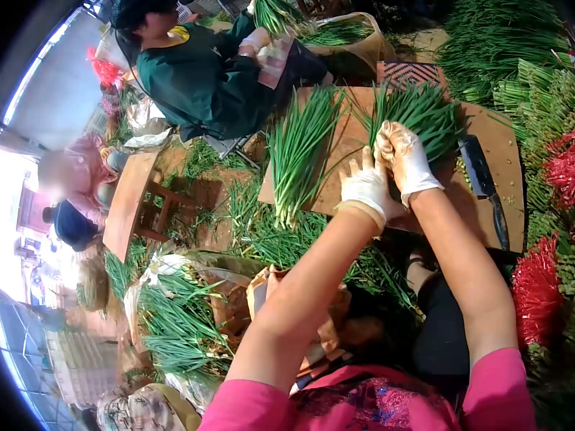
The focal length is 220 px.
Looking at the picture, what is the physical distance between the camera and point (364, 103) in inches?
20.55

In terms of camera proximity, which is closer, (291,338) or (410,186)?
(291,338)

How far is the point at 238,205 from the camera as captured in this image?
3.710ft

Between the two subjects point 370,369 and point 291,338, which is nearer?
point 291,338

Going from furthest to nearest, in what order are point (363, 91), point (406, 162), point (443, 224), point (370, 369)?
point (363, 91)
point (370, 369)
point (406, 162)
point (443, 224)

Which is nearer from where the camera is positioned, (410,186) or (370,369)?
(410,186)

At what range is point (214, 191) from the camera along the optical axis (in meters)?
1.25

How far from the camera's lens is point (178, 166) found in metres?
1.47

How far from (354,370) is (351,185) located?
1.126 feet

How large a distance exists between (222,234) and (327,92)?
858 mm

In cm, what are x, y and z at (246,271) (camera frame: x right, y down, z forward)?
(-13.6, 18.3, 70.7)

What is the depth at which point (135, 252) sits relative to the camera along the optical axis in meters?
1.38

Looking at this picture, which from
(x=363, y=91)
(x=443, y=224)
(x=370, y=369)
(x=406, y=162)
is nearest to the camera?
(x=443, y=224)

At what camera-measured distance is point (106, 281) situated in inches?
60.16

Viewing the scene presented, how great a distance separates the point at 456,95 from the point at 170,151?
6.720ft

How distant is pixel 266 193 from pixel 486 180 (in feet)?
1.77

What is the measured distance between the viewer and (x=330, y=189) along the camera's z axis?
501mm

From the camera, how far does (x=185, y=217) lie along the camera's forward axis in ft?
4.23

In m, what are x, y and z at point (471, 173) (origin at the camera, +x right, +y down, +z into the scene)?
(0.405, -0.095, 0.357)

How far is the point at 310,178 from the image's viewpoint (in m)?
0.52

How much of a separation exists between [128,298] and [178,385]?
0.39 m

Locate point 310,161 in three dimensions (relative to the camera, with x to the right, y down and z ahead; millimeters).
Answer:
(53, -130, 519)

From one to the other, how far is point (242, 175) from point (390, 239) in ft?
2.77
